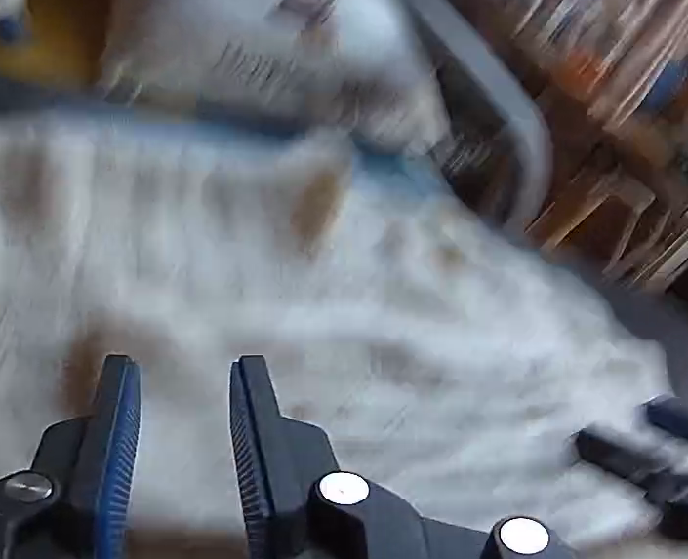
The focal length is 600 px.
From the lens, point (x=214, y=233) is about 239 mm away.
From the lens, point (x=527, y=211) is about 789 mm away.
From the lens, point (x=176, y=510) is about 152 mm away.
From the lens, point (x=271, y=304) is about 236 mm away.
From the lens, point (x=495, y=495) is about 238 mm away.
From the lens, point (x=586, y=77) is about 1299 mm away.
